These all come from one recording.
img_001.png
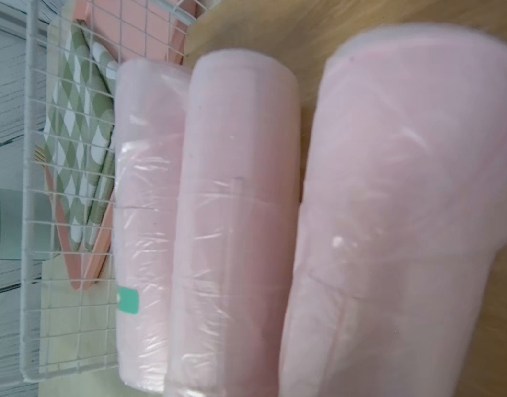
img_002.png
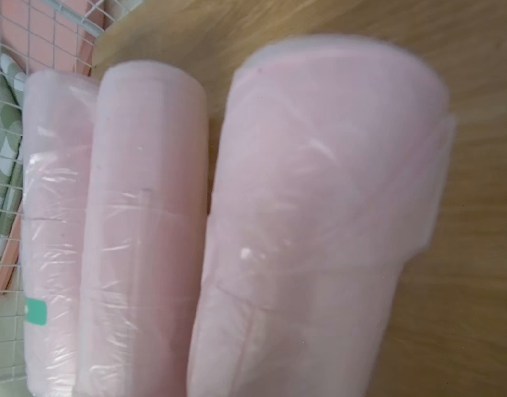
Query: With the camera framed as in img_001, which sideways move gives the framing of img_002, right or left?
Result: right
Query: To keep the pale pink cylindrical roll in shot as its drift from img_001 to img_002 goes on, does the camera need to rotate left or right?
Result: left
